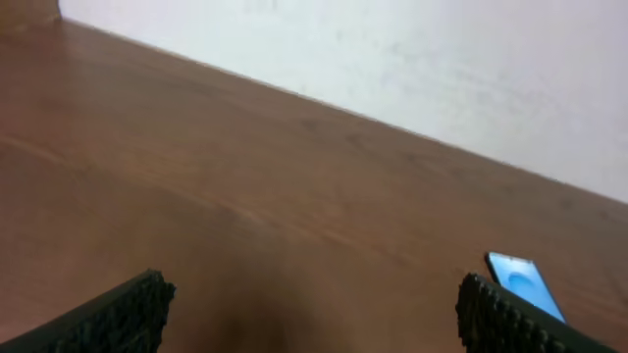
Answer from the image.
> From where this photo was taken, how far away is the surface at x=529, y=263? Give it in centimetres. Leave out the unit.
43.7
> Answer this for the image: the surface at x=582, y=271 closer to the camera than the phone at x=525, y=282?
No
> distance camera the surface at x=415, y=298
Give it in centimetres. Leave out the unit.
35.1
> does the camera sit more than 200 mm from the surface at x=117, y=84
Yes
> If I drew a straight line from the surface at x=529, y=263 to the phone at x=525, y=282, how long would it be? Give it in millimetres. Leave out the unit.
43
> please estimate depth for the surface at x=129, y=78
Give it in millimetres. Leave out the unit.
511
